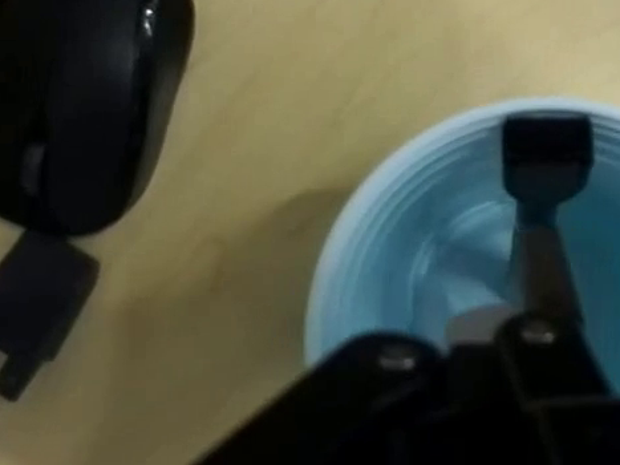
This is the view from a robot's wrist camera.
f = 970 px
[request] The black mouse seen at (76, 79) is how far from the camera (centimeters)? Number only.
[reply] 29.9
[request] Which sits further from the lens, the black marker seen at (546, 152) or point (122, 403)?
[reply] point (122, 403)
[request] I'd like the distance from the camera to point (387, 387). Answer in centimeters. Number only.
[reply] 11.5
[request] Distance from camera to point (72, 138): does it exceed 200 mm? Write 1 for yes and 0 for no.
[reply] 1
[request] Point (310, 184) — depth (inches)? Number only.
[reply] 12.5
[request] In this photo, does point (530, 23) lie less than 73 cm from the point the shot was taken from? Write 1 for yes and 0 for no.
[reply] 1
